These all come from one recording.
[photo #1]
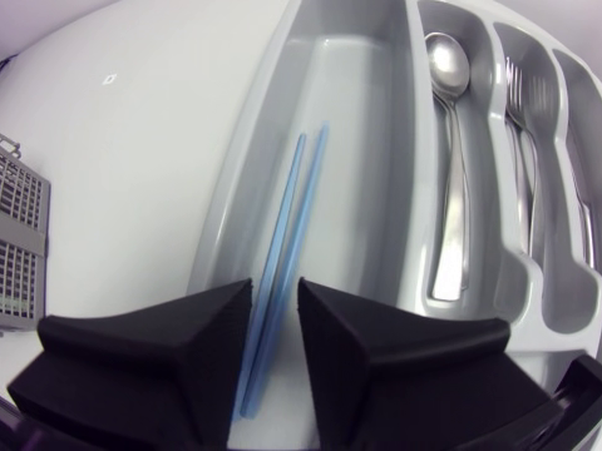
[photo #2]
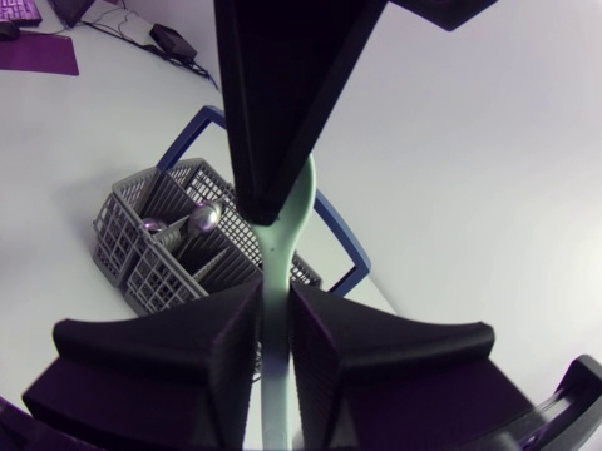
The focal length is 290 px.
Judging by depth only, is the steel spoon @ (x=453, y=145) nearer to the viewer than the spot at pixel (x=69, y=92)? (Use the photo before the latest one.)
Yep
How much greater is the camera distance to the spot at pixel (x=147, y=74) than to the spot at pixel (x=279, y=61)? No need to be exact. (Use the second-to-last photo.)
by 9cm
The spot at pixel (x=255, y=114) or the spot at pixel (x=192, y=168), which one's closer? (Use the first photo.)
That would be the spot at pixel (x=255, y=114).
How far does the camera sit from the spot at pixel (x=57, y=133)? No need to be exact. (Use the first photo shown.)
Roughly 22cm.
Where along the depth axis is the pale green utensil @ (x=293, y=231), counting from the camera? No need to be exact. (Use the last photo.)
I'd say 10cm.
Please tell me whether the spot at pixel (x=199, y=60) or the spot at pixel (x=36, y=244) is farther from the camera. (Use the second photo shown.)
The farther one is the spot at pixel (x=199, y=60).
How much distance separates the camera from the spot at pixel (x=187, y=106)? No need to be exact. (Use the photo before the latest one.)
Roughly 20cm.
